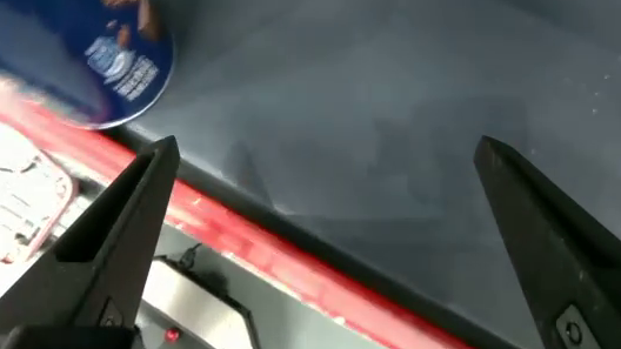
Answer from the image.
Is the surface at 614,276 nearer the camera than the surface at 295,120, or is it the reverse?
the surface at 614,276
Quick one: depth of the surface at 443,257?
~6.2 inches
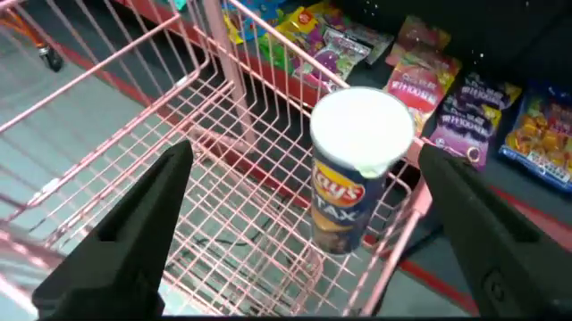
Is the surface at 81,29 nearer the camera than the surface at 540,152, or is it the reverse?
the surface at 540,152
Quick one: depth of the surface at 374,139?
~7.3 inches
